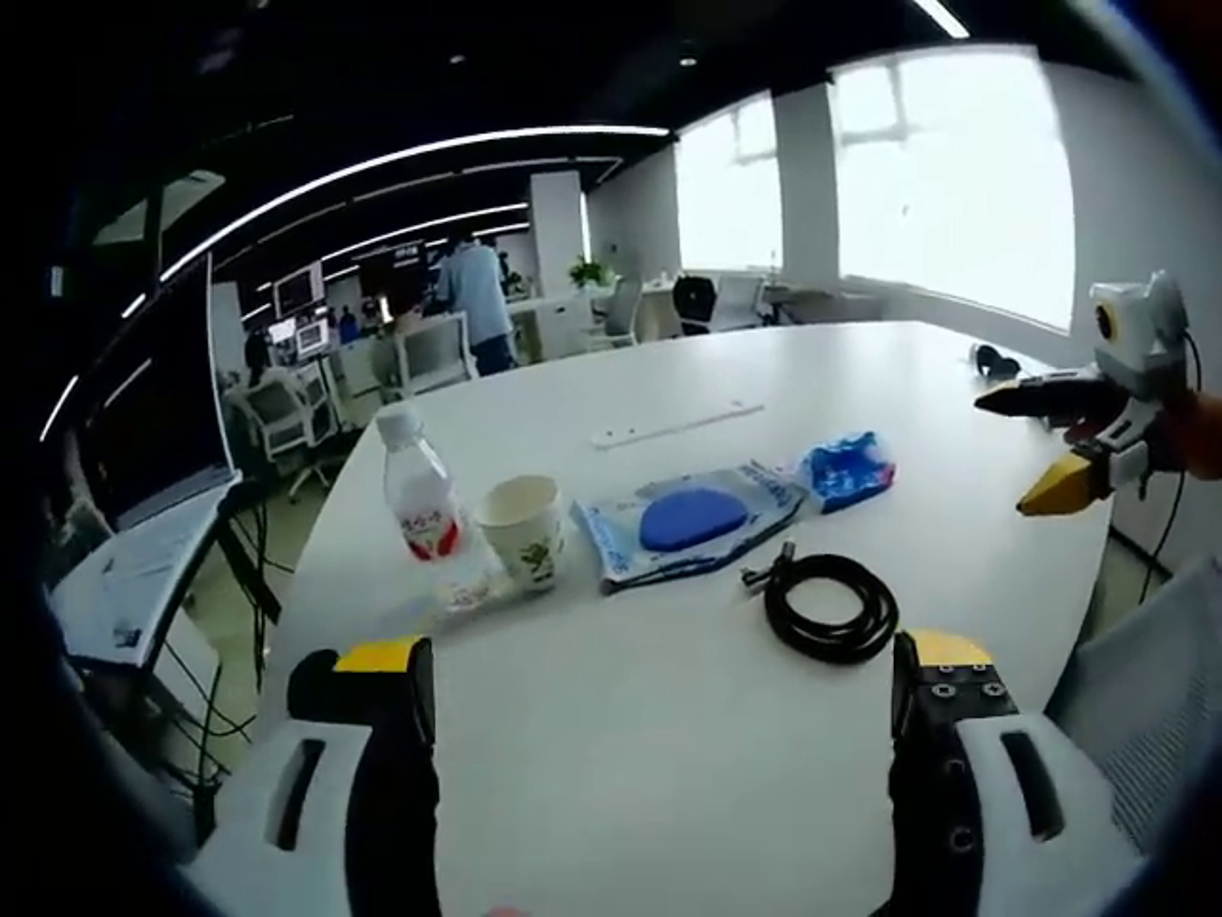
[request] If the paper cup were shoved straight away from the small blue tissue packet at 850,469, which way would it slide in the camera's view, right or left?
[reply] left
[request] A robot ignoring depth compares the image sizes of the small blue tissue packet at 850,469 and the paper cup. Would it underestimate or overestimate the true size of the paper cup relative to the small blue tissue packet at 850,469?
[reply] overestimate
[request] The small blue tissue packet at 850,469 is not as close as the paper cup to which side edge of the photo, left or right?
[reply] left
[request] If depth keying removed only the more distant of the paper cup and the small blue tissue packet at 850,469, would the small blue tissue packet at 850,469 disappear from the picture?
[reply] yes
